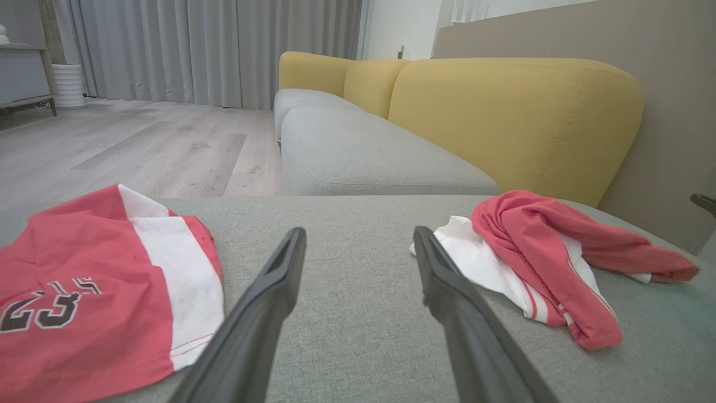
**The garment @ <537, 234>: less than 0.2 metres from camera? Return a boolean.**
False

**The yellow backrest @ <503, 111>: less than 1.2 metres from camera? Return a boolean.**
True

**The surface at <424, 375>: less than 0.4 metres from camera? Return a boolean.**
True

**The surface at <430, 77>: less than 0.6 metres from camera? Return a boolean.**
False

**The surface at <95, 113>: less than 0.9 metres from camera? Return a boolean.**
False

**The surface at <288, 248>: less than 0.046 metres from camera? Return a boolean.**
False

